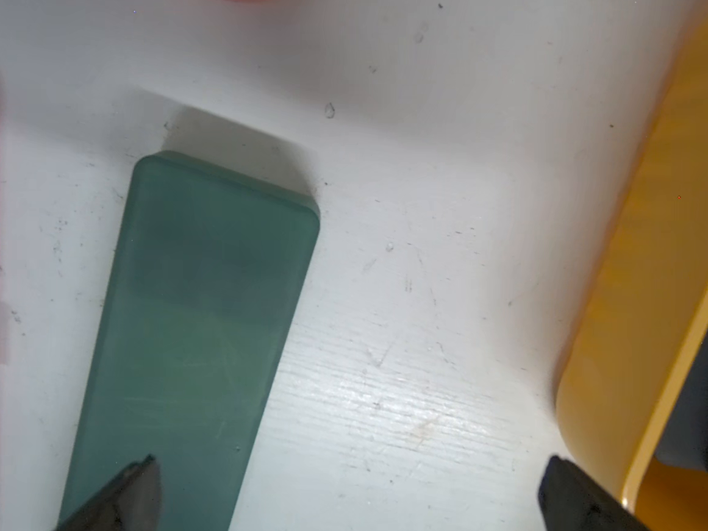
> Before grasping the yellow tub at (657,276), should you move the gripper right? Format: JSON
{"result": true}
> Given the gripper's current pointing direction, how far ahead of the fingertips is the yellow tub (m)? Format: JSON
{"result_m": 0.071}
